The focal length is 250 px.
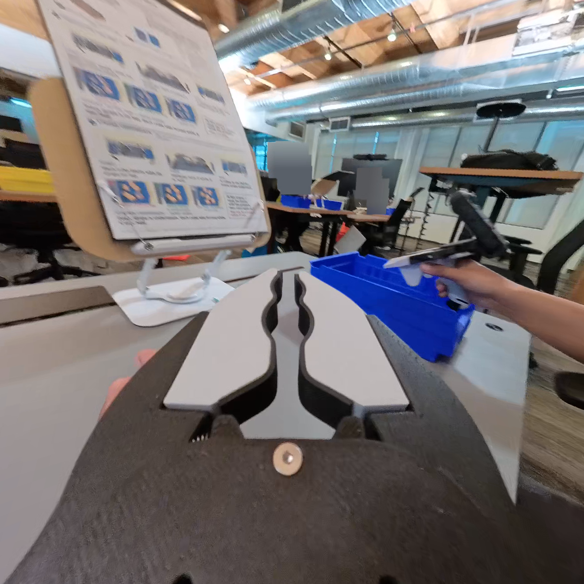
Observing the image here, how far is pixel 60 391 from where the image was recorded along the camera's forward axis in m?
0.27

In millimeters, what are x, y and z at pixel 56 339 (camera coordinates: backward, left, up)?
(-353, 340, -69)

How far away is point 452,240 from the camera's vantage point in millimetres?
2897

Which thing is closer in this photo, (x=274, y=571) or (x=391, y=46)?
(x=274, y=571)

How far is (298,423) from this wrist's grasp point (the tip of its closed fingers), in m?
0.20

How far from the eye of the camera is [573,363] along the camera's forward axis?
181.6cm

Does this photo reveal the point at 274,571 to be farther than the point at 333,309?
No

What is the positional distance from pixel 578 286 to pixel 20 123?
23.149ft

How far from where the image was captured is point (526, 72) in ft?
11.70

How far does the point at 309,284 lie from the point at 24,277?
2507 millimetres

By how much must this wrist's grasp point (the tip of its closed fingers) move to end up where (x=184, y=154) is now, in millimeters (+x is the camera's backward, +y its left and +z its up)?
(-262, 176, 218)

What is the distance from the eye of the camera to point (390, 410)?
0.06m

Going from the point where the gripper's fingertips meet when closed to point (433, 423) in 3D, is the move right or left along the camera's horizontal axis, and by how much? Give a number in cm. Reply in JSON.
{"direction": "right", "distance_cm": 3.6}

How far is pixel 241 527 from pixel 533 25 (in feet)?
17.00

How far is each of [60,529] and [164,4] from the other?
2.393 feet

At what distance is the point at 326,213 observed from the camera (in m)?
2.74

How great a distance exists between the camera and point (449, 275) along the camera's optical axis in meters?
0.42

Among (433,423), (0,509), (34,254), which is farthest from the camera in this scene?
(34,254)

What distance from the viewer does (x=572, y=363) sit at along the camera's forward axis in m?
1.81

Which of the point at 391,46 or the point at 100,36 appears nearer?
the point at 100,36

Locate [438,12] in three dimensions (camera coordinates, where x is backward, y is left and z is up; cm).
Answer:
(-319.9, -191.6, 365.2)

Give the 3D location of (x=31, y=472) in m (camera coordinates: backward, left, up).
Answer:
(-0.200, 0.213, -0.148)

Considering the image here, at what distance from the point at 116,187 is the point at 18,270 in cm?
286.4

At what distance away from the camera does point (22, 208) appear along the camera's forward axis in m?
1.32

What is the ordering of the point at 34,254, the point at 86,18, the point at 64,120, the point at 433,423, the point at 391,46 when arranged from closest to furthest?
the point at 433,423 → the point at 64,120 → the point at 86,18 → the point at 34,254 → the point at 391,46

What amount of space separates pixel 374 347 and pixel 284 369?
0.950 ft

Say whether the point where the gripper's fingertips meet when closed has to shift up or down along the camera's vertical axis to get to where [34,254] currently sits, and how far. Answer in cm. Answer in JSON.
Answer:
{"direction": "up", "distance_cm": 38.3}
